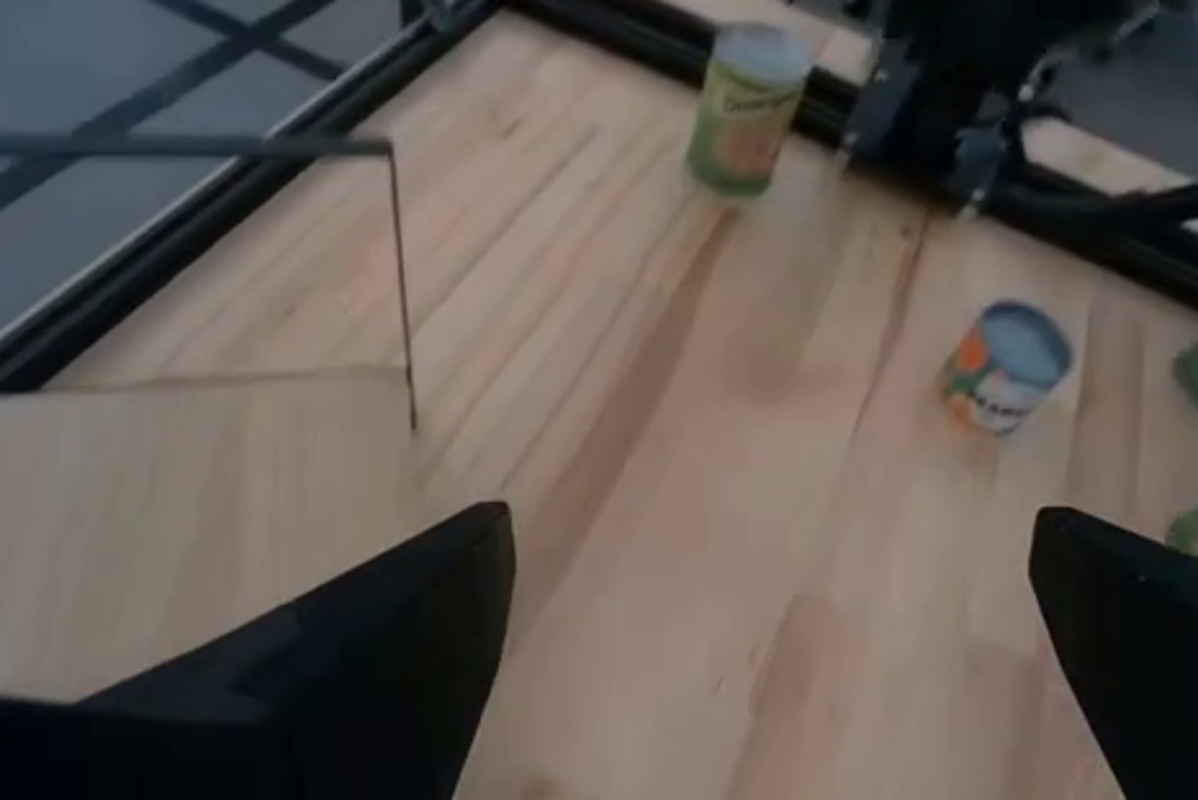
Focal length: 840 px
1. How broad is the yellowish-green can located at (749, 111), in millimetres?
64 mm.
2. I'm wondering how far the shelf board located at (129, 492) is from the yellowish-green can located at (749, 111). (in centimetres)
41.6 cm.
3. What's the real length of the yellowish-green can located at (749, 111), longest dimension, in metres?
0.114 m.
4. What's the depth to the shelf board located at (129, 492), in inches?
13.6 in.
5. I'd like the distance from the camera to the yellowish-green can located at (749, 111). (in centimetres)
56.0 cm.
